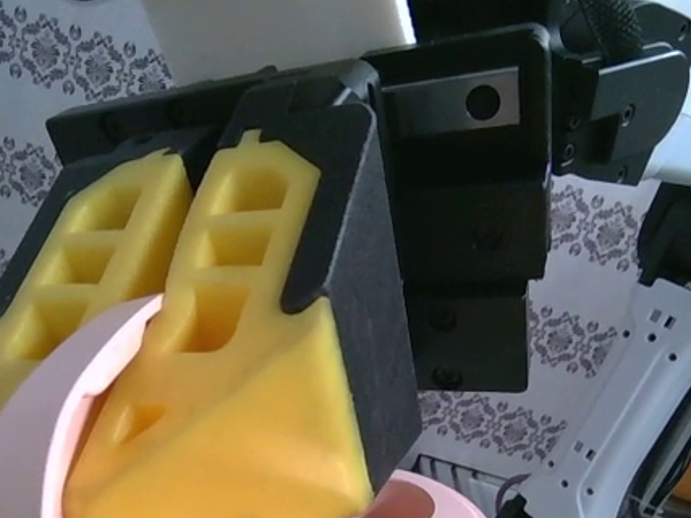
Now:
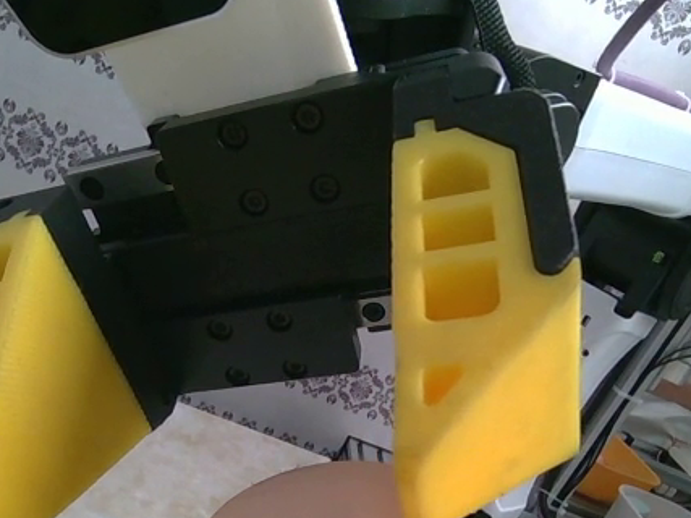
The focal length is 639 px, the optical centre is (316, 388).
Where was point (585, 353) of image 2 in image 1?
[671, 357]
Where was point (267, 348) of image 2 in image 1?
moved
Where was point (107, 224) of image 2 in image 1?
moved
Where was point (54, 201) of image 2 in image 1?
moved
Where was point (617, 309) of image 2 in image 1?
out of view
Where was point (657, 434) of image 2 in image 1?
out of view
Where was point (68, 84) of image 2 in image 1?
hidden
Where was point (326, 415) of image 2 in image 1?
hidden
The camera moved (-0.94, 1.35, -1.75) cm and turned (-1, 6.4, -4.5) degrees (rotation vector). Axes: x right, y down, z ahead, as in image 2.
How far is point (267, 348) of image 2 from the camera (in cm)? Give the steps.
Match in image 1: it moved, so can't triangulate
Depth by eye ≈ 16.4 cm
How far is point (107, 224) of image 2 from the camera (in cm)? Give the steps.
Match in image 1: it moved, so can't triangulate
Depth by eye ≈ 15.9 cm
